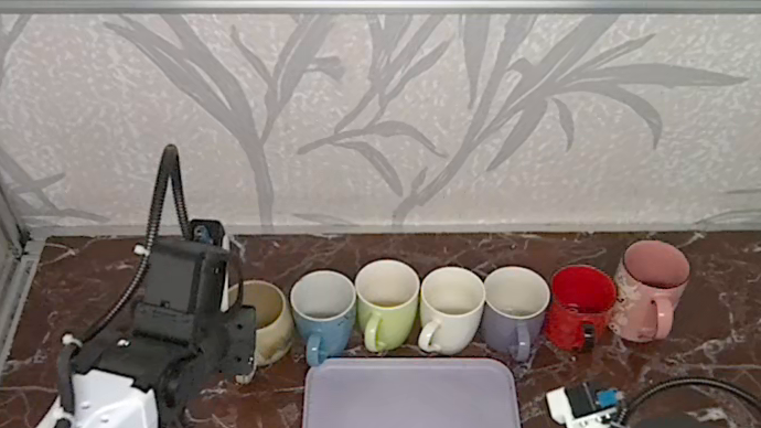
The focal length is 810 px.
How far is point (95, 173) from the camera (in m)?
1.196
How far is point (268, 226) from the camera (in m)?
1.277
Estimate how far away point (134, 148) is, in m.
1.167
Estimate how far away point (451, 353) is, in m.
1.093
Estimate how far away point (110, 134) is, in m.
1.148
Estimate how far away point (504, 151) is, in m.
1.183
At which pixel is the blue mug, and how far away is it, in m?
(323, 301), 1.055 m
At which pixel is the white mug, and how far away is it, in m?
(451, 298), 1.076 m
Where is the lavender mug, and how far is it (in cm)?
(516, 297), 107.9 cm
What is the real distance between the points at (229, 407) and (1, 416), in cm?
29.2
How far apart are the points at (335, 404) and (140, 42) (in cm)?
52.4
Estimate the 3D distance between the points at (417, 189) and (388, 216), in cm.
6.8
